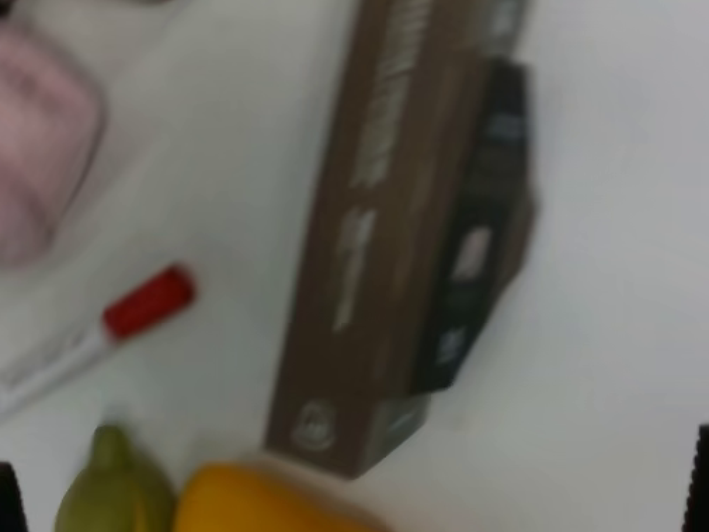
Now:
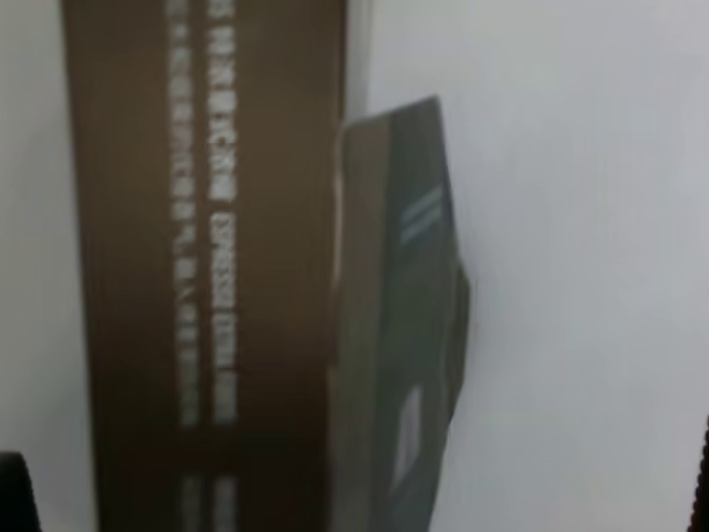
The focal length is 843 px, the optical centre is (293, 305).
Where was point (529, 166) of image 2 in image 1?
[585, 134]
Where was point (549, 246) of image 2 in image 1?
[590, 186]
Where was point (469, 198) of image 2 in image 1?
[546, 150]
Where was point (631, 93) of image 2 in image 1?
[652, 98]
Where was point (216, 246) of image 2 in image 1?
[376, 93]
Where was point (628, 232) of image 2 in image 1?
[640, 183]
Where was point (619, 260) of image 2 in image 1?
[633, 200]
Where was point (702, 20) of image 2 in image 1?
[700, 59]
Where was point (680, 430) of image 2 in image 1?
[659, 321]
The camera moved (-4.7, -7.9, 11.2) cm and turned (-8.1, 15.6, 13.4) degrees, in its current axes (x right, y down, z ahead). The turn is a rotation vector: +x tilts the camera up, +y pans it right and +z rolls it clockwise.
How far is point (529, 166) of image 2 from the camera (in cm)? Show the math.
Same point in image 1: (585, 134)
Lens distortion: small
Corrected for the turn = (585, 134) rotated by (8.1, -15.6, -13.4) degrees = (293, -20)
Parallax in x = 293 − 529 = -236 px
Pixels from centre = 293 − 293 = 0 px
Depth = (focal length × move right − pixels from centre × move ahead) / parallax = (843 × (-4.7) − 0 × 11.2) / (-236) = (-3962.1 − 0) / (-236) = -3962.1 / (-236) = 16.8 cm
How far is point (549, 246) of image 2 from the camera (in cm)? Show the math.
Same point in image 1: (590, 186)
Lens distortion: small
Corrected for the turn = (590, 186) rotated by (8.1, -15.6, -13.4) degrees = (308, 32)
Parallax in x = 308 − 549 = -241 px
Pixels from centre = 308 − 293 = 15 px
Depth = (focal length × move right − pixels from centre × move ahead) / parallax = (843 × (-4.7) − 15 × 11.2) / (-241) = (-3962.1 − 168) / (-241) = -4130.1 / (-241) = 17.1 cm
